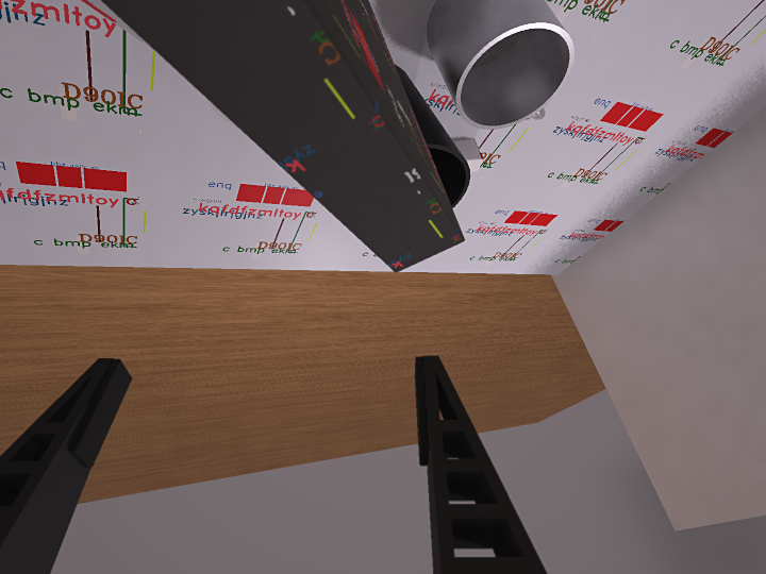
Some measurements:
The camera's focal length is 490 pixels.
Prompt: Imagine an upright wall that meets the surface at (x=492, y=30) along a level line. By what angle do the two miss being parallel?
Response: 0°

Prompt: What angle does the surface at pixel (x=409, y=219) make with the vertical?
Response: 90°

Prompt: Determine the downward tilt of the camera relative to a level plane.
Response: 28°

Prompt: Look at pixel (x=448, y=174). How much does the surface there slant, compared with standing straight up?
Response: 8°

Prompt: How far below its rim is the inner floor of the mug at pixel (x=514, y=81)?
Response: 0.06 m

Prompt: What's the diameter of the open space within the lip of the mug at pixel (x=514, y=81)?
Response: 0.07 m

